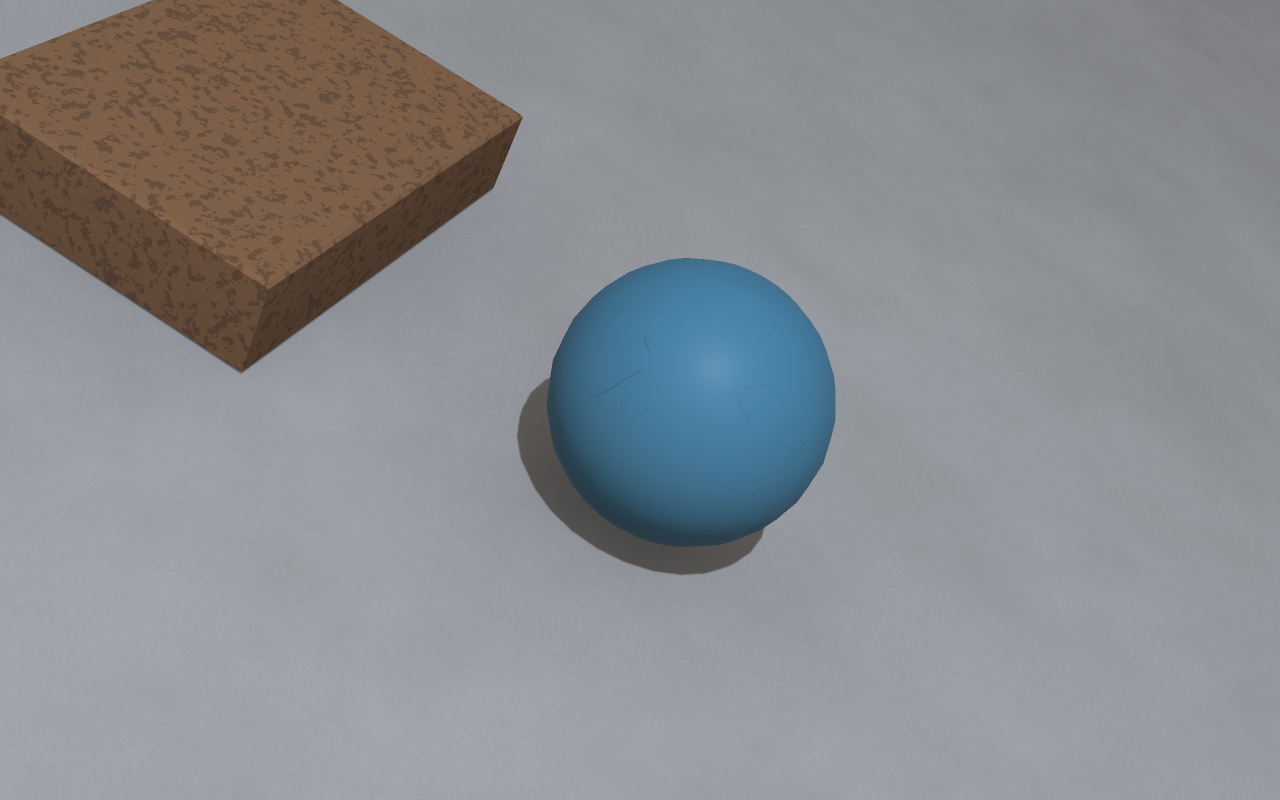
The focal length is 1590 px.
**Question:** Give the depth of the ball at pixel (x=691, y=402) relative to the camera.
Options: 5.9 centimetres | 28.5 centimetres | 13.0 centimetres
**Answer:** 28.5 centimetres

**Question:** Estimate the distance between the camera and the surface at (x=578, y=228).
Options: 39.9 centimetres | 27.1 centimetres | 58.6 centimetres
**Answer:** 39.9 centimetres

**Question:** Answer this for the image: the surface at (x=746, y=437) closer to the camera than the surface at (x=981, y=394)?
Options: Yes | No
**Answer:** Yes

